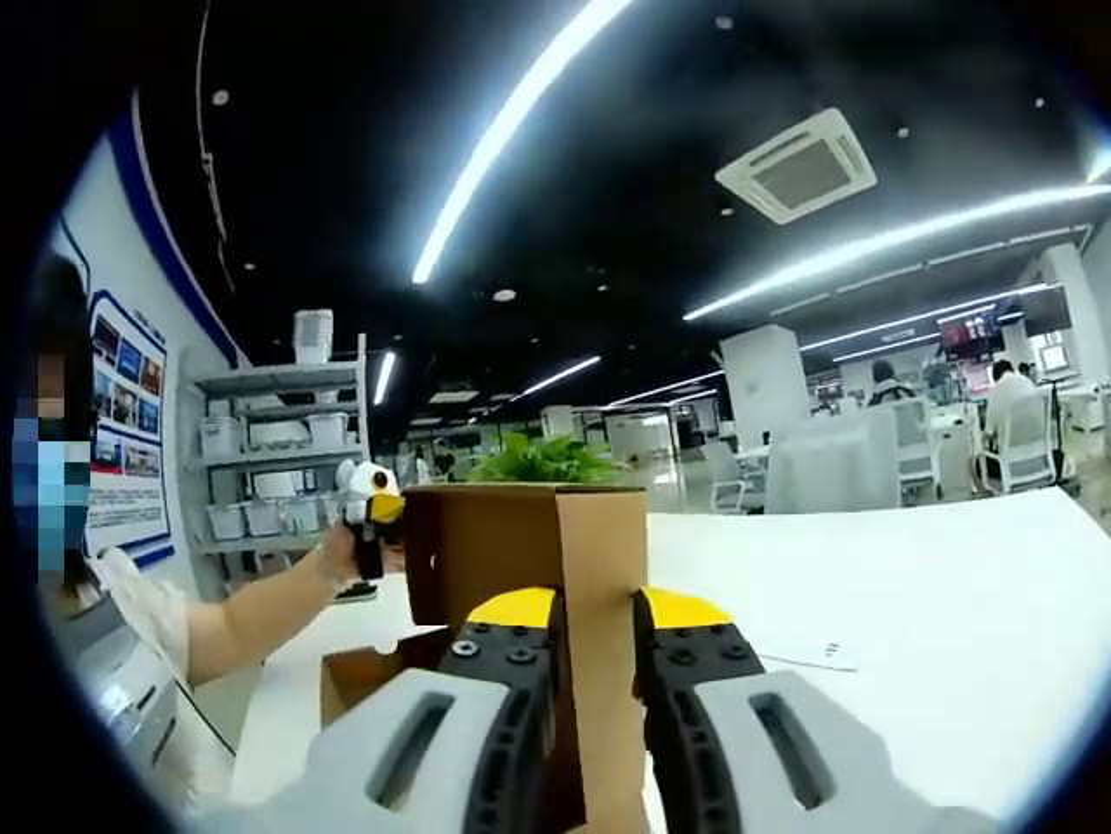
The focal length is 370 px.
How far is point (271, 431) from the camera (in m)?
2.84
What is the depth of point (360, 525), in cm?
31.4
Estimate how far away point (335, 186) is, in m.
1.44
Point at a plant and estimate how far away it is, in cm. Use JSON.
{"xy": [549, 459], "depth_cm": 81.0}
